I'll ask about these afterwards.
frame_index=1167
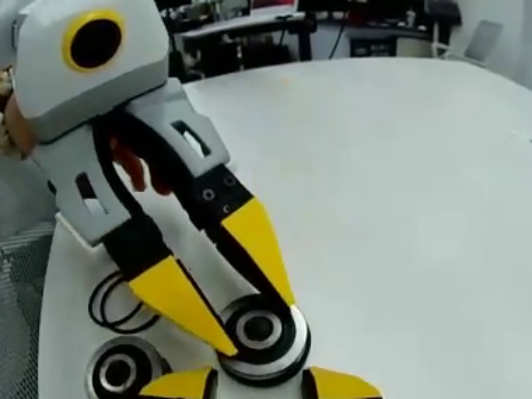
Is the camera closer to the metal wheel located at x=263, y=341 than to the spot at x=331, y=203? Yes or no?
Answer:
Yes
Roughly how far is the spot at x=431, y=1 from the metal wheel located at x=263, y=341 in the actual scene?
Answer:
About 248.5 centimeters
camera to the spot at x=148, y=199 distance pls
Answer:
About 23.3 centimeters
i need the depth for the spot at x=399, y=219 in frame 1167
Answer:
About 19.3 centimeters
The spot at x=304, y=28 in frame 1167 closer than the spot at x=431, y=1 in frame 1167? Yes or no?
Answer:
Yes
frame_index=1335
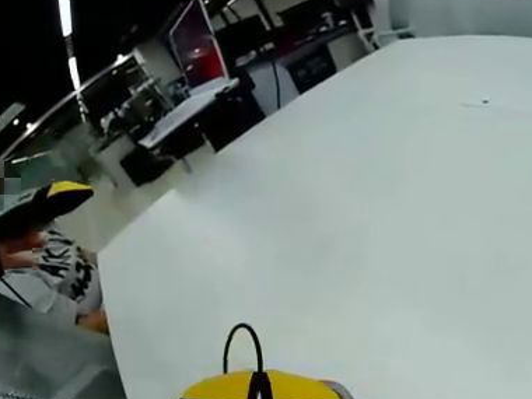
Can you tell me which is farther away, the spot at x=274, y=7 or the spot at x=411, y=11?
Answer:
The spot at x=274, y=7
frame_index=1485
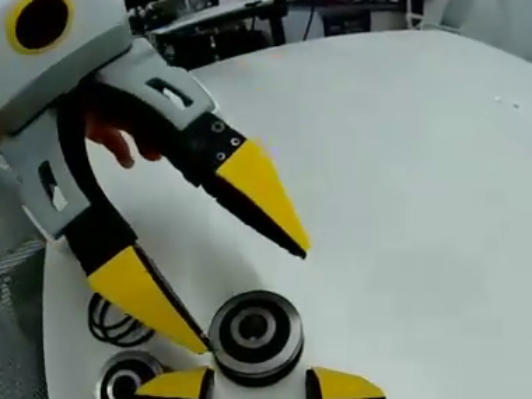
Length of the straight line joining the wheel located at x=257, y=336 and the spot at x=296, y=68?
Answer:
About 43.5 centimeters
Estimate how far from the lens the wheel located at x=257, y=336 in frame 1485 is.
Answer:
About 11.7 centimeters
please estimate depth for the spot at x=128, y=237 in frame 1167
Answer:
About 10.7 centimeters
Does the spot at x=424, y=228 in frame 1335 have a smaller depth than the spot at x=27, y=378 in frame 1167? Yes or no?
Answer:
No
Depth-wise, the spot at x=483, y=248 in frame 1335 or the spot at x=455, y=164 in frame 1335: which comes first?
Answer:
The spot at x=483, y=248 in frame 1335
